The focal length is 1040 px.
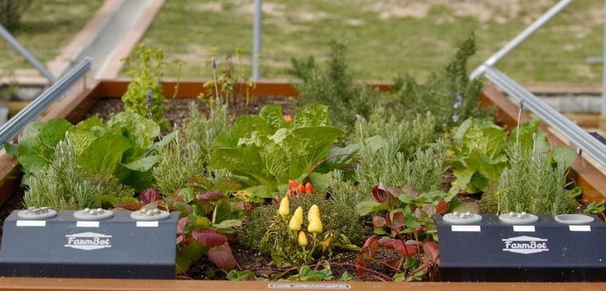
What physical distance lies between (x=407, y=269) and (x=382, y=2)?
1094 centimetres

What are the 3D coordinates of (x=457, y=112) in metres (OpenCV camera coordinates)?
(0.85, -0.18, 5.70)

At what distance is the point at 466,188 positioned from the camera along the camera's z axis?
4.54 metres

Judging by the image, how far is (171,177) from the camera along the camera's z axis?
4.15 m

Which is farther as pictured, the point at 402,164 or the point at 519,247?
the point at 402,164

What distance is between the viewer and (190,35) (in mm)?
12094

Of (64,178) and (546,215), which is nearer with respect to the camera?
(546,215)

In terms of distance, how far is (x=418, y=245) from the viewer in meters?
3.55

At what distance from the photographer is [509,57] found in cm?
1188

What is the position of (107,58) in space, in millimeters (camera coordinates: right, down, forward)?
(-2085, -926, 11031)

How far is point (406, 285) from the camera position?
2998 mm

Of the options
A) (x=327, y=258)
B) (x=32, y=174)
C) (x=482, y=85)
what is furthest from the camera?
(x=482, y=85)

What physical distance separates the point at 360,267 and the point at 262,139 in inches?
42.5

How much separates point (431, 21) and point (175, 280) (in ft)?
34.9

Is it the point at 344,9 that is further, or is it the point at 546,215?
the point at 344,9

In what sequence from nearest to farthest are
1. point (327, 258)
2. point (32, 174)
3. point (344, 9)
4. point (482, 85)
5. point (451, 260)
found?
point (451, 260), point (327, 258), point (32, 174), point (482, 85), point (344, 9)

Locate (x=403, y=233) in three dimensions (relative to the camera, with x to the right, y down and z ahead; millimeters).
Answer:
(366, 324, 3787)

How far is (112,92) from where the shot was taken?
703 centimetres

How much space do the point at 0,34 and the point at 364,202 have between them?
4.58 metres

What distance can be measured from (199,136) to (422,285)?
87.7 inches

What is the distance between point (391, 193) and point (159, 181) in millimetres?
984

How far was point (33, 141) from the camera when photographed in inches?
176

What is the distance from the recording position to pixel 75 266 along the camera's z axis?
10.0 ft
